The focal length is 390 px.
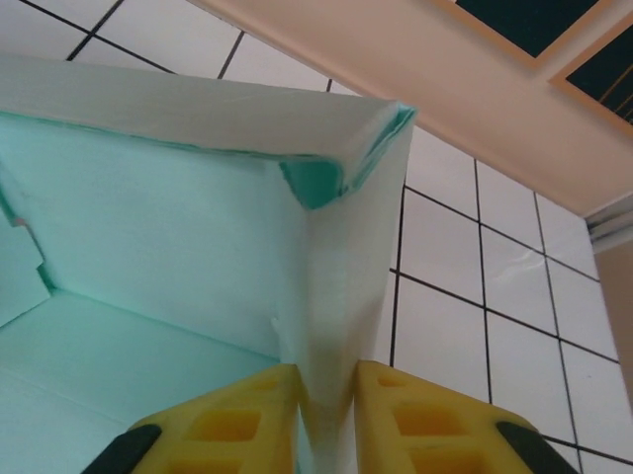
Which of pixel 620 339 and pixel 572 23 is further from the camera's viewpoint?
pixel 620 339

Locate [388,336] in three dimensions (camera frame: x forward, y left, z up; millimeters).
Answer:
(307, -57, -75)

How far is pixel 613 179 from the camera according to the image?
50.2 cm

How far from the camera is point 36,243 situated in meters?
0.15

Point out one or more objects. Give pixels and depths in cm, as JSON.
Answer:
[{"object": "paper box", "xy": [158, 217], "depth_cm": 11.2}]

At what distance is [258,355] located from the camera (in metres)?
0.14

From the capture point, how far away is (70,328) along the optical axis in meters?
0.14

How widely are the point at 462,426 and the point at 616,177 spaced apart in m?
0.58

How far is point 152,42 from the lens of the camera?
0.33 m

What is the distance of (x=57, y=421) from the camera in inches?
5.16

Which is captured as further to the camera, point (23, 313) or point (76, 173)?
point (23, 313)

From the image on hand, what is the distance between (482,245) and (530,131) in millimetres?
169

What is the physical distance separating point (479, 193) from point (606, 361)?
0.739ft

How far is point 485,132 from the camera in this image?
473mm

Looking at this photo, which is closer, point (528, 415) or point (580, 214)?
point (528, 415)

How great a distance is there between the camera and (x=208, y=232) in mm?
110

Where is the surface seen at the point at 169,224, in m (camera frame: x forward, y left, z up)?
(0.112, 0.042, 0.005)

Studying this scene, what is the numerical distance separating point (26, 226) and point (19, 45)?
0.21 metres
